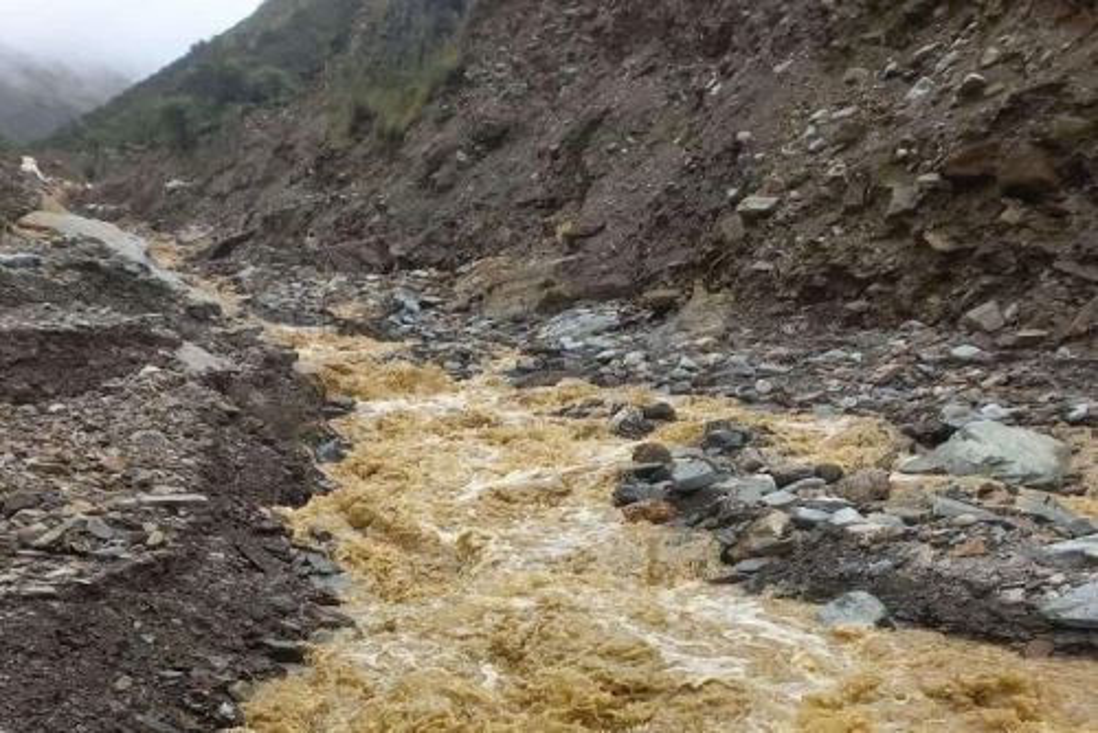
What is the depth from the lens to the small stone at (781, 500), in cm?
916.4
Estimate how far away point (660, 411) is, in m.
12.062
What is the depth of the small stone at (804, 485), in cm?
947.7
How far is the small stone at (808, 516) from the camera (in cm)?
868.0
